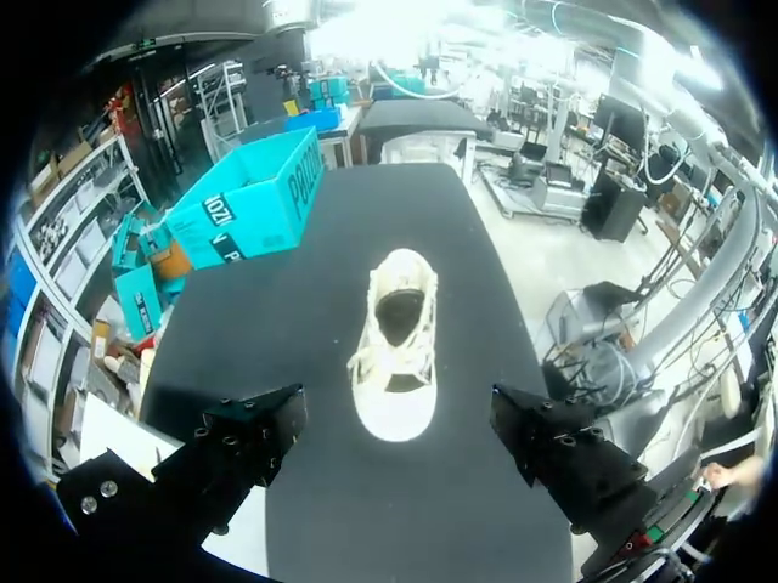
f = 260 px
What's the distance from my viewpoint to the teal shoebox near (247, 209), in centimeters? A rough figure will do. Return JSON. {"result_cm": 38}
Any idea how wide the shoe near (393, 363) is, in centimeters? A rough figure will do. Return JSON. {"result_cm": 8}
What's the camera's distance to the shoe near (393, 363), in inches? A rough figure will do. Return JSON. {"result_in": 10}
